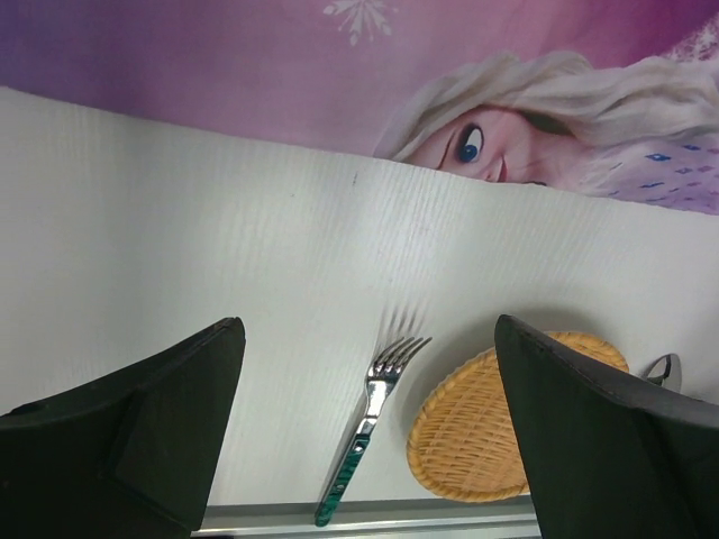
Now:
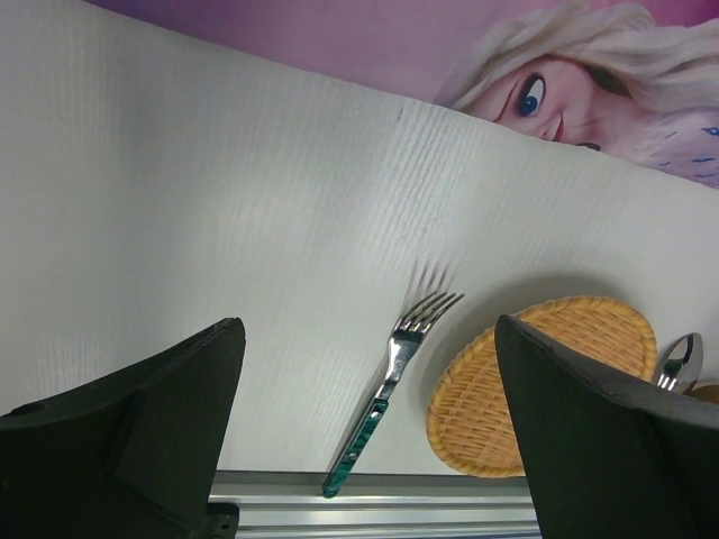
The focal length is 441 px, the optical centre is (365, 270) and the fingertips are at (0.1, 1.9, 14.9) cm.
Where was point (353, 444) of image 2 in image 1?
[339, 476]
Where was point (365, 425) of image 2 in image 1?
[349, 459]
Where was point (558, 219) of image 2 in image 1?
[517, 256]
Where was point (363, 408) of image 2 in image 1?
[346, 443]
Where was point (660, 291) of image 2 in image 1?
[629, 318]
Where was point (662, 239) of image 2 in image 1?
[624, 266]
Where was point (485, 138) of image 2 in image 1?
[431, 186]
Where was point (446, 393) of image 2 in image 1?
[424, 427]
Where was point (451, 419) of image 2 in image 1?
[432, 450]
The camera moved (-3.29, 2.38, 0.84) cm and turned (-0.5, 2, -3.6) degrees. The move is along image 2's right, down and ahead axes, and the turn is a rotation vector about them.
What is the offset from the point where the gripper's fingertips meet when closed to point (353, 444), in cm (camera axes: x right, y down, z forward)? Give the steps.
Same point in image 1: (339, 476)
Lens distortion: small
Corrected for the turn = (339, 476) rotated by (0.5, -2, 3.6) degrees = (311, 469)
Parallax in x = 311 - 353 = -42 px
Pixels from centre = 311 - 365 = -54 px
Depth = (focal length * move right - pixels from centre * move ahead) / parallax = (441 * (-3.29) - (-54) * 0.84) / (-42) = (-1450.89 - (-45.36)) / (-42) = -1405.53 / (-42) = 33.5 cm
Right of the camera = (x - centre x) * depth / focal length = (353 - 365) * 33.5 / 441 = -0.9 cm
Down from the camera = (y - centre y) * depth / focal length = (444 - 270) * 33.5 / 441 = 13.2 cm
From the fingertips = (right, down, depth) - fingertips = (-0.9, 13.2, 33.5) - (0.1, 1.9, 14.9) = (-1.0, 11.3, 18.6) cm
Would the fingertips close on that exact spot? no
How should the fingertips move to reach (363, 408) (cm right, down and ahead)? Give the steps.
Same point in image 1: (346, 443)
Lens distortion: small
Corrected for the turn = (346, 443) rotated by (0.5, -2, 3.6) degrees = (320, 437)
Parallax in x = 320 - 363 = -43 px
Pixels from centre = 320 - 365 = -45 px
Depth = (focal length * move right - pixels from centre * move ahead) / parallax = (441 * (-3.29) - (-45) * 0.84) / (-43) = (-1450.89 - (-37.8)) / (-43) = -1413.09 / (-43) = 32.9 cm
Right of the camera = (x - centre x) * depth / focal length = (363 - 365) * 32.9 / 441 = -0.1 cm
Down from the camera = (y - centre y) * depth / focal length = (408 - 270) * 32.9 / 441 = 10.3 cm
From the fingertips = (right, down, depth) - fingertips = (-0.1, 10.3, 32.9) - (0.1, 1.9, 14.9) = (-0.2, 8.4, 18.0) cm
Would the fingertips close on that exact spot? no
